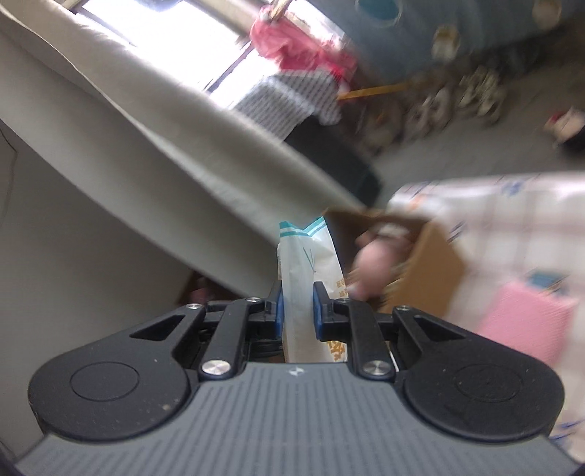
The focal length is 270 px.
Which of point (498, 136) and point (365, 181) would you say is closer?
point (498, 136)

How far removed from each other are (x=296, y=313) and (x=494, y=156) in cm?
110.2

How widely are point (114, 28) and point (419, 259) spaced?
2.817m

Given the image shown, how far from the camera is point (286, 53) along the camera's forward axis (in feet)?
6.135

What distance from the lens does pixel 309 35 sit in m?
1.856

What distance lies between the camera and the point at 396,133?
1490 millimetres

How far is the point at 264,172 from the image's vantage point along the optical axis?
1.020m

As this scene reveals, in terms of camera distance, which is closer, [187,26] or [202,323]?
[202,323]

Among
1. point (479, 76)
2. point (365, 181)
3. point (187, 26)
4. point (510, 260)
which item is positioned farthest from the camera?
point (187, 26)

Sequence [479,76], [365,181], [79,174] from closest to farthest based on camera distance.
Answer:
[79,174] < [479,76] < [365,181]

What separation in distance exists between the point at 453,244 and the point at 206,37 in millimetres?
2674

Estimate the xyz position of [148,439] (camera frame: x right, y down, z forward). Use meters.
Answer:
(-0.026, 0.038, 0.033)

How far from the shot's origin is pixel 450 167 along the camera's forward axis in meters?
1.031

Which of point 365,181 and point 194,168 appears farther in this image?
point 365,181

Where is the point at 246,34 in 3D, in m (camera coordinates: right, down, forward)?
(-0.456, -1.763, 2.059)

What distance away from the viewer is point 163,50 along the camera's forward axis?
1.866 m

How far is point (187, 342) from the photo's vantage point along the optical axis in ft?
0.232

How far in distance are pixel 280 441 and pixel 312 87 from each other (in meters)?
1.529

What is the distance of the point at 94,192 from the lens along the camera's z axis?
767 mm

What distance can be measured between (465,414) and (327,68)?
2360mm

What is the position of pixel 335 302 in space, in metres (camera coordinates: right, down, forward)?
(0.015, 0.030, 0.103)

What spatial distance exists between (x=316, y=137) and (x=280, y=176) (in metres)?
0.436

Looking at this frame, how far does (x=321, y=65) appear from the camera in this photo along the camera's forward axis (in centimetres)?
196.5
